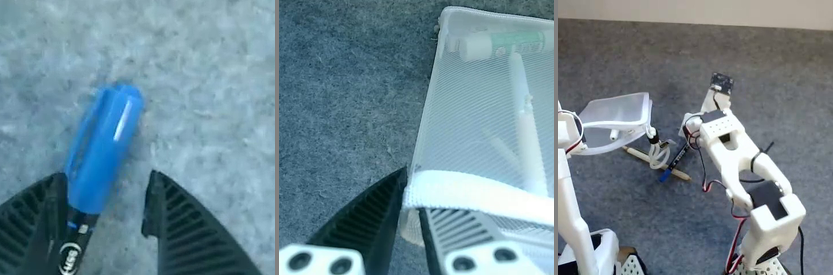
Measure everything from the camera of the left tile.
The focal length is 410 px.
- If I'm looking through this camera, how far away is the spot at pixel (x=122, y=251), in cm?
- I'd estimate 14.6 centimetres.
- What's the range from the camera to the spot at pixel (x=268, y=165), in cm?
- That's 13.3 centimetres.
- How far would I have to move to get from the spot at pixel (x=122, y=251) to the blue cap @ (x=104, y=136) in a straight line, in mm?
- 43 millimetres
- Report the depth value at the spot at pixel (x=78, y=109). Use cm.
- About 13.9 centimetres from the camera.
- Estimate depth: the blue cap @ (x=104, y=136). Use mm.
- Depth: 129 millimetres.
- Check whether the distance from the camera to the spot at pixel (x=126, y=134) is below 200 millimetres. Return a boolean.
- true
